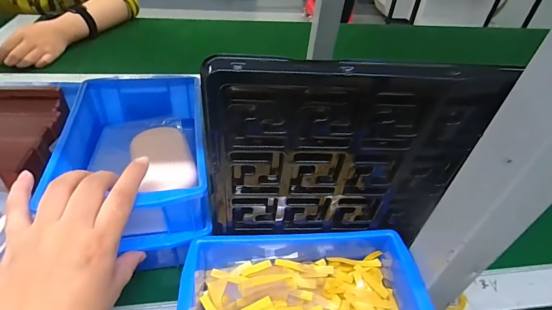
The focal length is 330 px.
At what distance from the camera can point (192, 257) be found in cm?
29.1

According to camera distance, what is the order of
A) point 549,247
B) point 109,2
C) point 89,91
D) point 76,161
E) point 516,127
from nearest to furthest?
point 516,127 → point 76,161 → point 89,91 → point 109,2 → point 549,247

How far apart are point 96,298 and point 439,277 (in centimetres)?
25.8

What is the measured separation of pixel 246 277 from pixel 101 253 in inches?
5.22

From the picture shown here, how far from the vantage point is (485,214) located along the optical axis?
0.713 ft

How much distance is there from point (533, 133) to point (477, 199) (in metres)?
0.06

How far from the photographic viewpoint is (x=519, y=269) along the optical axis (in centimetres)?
38.2

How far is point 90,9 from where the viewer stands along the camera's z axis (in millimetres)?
727

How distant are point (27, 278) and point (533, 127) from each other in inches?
12.47

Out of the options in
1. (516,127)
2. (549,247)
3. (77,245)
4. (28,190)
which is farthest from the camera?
(549,247)

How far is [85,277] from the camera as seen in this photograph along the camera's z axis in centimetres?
22.4

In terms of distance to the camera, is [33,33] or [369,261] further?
[33,33]

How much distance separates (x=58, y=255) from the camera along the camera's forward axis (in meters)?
0.22

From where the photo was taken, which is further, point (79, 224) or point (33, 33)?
point (33, 33)

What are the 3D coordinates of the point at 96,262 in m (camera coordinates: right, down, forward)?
(-0.124, 0.074, 0.230)

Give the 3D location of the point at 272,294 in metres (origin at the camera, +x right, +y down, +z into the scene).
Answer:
(-0.003, 0.125, 0.297)

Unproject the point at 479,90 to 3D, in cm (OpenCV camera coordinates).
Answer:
(12.7, -4.0, 20.7)

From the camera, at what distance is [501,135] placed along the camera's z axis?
0.20m

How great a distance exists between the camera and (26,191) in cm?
25.5

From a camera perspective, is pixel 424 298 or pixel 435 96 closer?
pixel 435 96

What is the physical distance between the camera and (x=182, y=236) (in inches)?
12.28

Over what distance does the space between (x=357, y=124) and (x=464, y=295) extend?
249 millimetres

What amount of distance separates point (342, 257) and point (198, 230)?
152 millimetres
